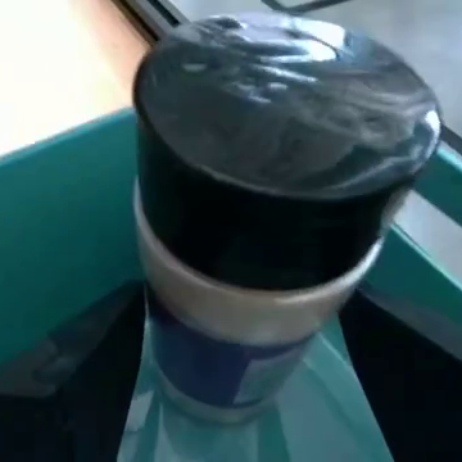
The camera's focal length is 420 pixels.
Looking at this wrist-camera photo, should the end effector go up or down to be pointed right at the dark-lidded jar at pixel (270, 193)?
Up
